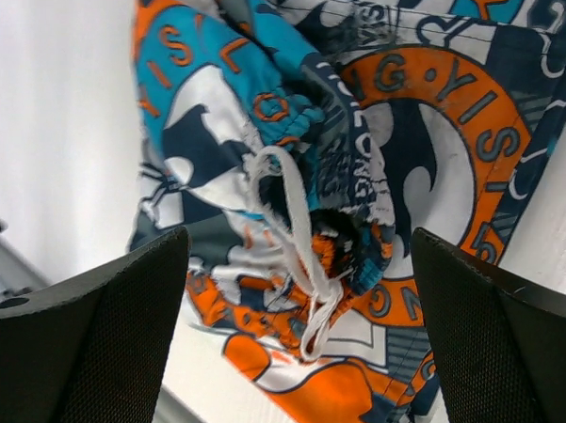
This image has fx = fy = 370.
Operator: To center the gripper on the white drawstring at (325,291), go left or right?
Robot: right
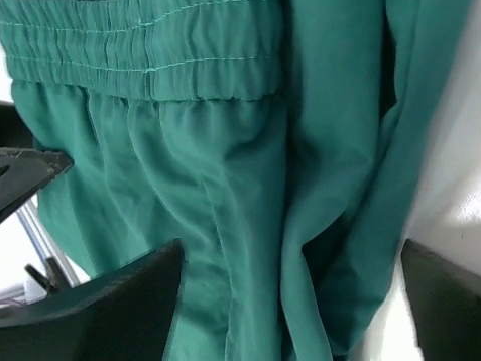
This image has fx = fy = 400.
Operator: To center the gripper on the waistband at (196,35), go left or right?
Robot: left
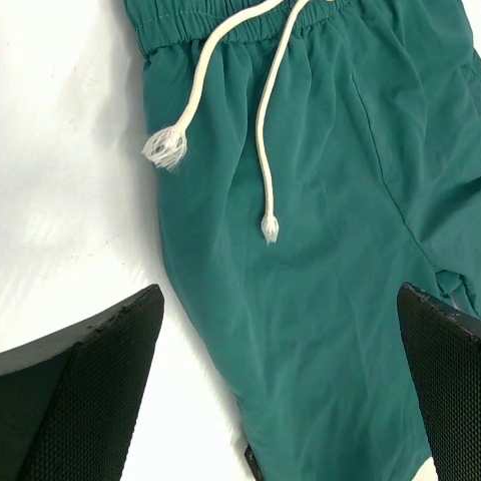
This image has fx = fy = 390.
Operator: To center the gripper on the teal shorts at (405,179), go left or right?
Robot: right
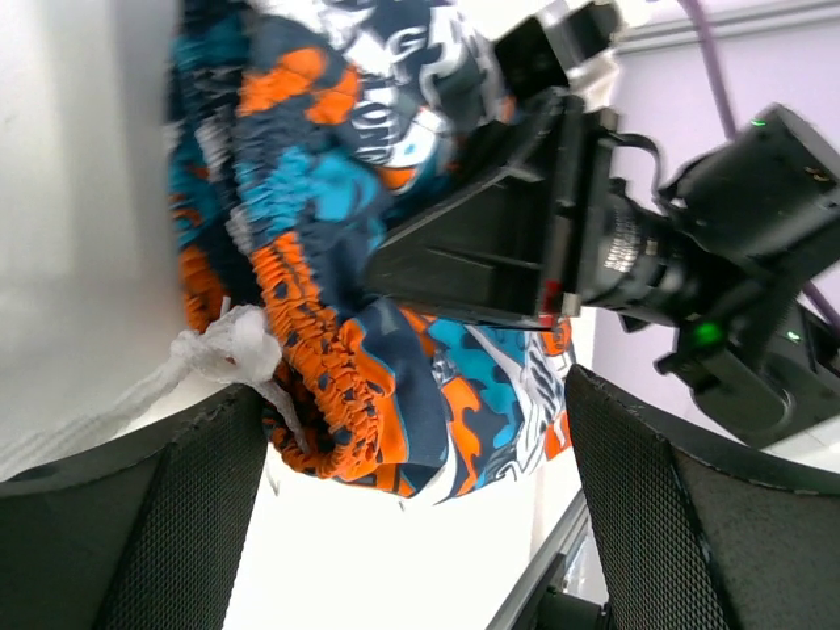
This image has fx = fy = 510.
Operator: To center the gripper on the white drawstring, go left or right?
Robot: left
